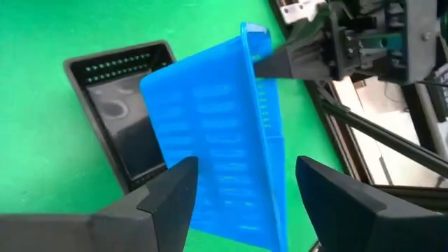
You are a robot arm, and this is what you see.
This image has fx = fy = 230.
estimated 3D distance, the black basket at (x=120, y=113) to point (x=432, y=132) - 0.857 m
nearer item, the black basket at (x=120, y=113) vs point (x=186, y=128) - point (x=186, y=128)
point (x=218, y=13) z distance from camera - 0.397 m
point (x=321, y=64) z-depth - 0.202 m
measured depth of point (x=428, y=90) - 0.671 m
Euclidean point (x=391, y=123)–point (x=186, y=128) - 0.714 m
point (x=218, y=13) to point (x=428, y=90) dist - 0.683 m
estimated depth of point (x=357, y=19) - 0.178 m
